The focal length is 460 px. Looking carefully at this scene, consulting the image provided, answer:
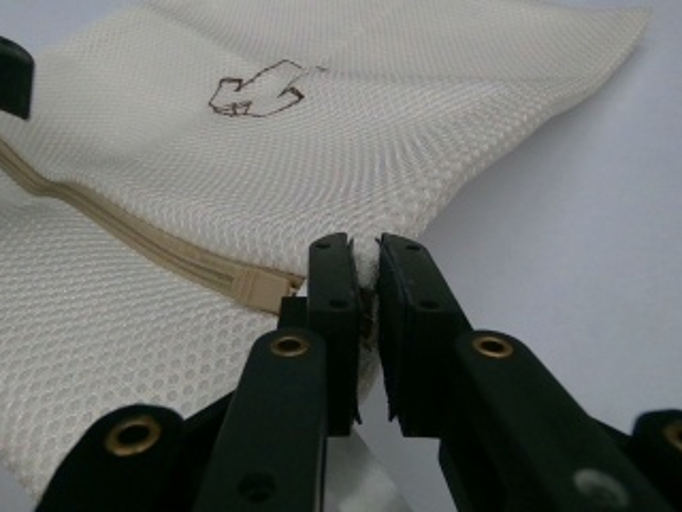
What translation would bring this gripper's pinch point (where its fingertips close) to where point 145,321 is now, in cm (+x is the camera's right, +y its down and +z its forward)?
(-5.4, 1.0, 0.4)

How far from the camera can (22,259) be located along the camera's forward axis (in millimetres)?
148

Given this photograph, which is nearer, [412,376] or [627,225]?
[412,376]

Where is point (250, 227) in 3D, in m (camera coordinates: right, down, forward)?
(-0.026, -0.008, 0.133)

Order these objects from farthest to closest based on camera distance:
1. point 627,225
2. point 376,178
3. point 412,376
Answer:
1. point 627,225
2. point 376,178
3. point 412,376

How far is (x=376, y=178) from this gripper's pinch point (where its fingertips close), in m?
0.059

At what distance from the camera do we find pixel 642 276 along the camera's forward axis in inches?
7.07

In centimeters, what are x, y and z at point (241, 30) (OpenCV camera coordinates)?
(-6.5, -14.8, 30.1)

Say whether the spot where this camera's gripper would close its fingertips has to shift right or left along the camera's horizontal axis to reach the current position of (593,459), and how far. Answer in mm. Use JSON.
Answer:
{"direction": "right", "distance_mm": 22}

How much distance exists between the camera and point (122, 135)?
0.236 metres

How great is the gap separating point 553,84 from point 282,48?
0.526 ft

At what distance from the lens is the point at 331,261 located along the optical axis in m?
0.095

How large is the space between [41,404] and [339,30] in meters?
0.280

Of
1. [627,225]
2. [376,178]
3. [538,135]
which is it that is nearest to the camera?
[376,178]

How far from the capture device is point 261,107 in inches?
9.75

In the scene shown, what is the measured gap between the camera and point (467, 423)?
0.067m

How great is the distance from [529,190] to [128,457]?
197 mm

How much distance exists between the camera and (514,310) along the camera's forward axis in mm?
171

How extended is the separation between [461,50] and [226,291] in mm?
227

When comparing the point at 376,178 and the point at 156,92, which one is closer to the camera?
the point at 376,178

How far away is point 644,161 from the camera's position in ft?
0.721

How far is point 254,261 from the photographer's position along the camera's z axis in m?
0.127

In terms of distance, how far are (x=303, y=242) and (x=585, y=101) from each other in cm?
20.5

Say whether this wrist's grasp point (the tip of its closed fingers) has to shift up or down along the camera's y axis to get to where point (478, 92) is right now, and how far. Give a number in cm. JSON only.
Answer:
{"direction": "up", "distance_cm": 7.7}

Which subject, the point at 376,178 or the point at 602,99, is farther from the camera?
the point at 602,99

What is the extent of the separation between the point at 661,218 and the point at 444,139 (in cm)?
10.3

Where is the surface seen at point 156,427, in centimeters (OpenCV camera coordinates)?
(-2.3, 2.1, 5.7)
